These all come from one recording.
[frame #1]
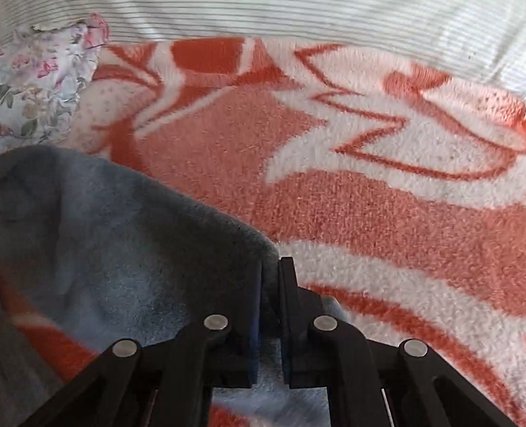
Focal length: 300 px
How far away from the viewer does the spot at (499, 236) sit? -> 9.0 inches.
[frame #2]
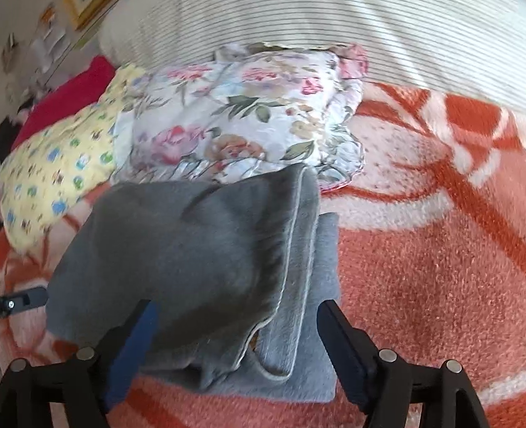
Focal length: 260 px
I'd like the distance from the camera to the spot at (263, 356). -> 5.7 inches.
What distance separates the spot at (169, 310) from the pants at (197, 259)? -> 1.7 inches.
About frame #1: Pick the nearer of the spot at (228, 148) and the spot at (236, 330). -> The spot at (236, 330).
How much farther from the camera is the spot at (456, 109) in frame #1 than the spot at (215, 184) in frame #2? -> 3.7 inches.
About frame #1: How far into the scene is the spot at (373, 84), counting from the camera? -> 15.3 inches.
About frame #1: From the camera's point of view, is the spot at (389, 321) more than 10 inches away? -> No.
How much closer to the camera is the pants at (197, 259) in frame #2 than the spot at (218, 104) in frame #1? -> 7.4 inches.
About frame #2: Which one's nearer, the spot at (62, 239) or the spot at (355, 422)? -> The spot at (355, 422).
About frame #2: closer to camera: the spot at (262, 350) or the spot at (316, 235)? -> The spot at (262, 350).
